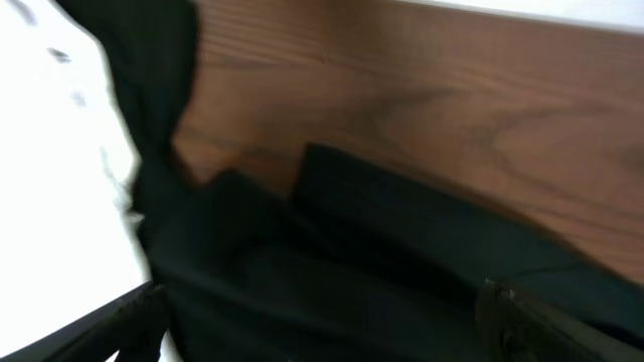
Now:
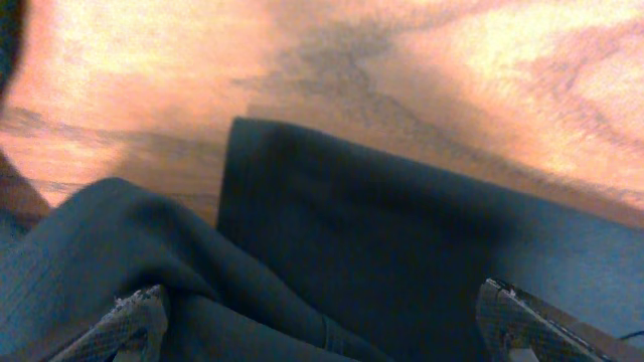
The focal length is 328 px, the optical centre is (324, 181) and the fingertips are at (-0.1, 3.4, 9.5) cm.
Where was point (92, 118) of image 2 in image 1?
[225, 134]
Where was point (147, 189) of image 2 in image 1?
[251, 178]
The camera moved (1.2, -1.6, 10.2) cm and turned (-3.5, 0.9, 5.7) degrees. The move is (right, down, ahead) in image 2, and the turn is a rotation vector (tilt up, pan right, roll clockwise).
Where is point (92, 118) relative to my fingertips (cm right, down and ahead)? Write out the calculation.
Match in image 1: (225, 134)
Lens distortion: small
Corrected for the turn = (225, 134) rotated by (3.5, -0.9, -5.7) degrees = (213, 124)
Parallax in x = 213 - 92 = 121 px
Pixels from centre = 213 - 324 = -111 px
Depth = (focal length · move right - pixels from centre · move ahead) / parallax = (328 · 1.2 - (-111) · 10.2) / 121 = (393.6 - (-1132.2)) / 121 = 1525.8 / 121 = 12.6 cm
Right of the camera ≈ -9.1 cm
Down from the camera ≈ -2.5 cm
From the fingertips = (right, down, depth) - fingertips = (-9.1, -2.5, 12.6) - (-0.1, 3.4, 9.5) = (-9.0, -5.9, 3.1) cm
Between the fingers? no
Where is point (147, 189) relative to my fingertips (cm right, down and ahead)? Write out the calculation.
Match in image 1: (251, 178)
Lens distortion: small
Corrected for the turn = (251, 178) rotated by (3.5, -0.9, -5.7) degrees = (245, 165)
Parallax in x = 245 - 147 = 98 px
Pixels from centre = 245 - 324 = -79 px
Depth = (focal length · move right - pixels from centre · move ahead) / parallax = (328 · 1.2 - (-79) · 10.2) / 98 = (393.6 - (-805.8)) / 98 = 1199.4 / 98 = 12.2 cm
Right of the camera = (x - centre x) · depth / focal length = (147 - 324) · 12.2 / 328 = -6.6 cm
Down from the camera = (y - centre y) · depth / focal length = (189 - 181) · 12.2 / 328 = 0.3 cm
From the fingertips = (right, down, depth) - fingertips = (-6.6, 0.3, 12.2) - (-0.1, 3.4, 9.5) = (-6.5, -3.1, 2.7) cm
Between the fingers? no
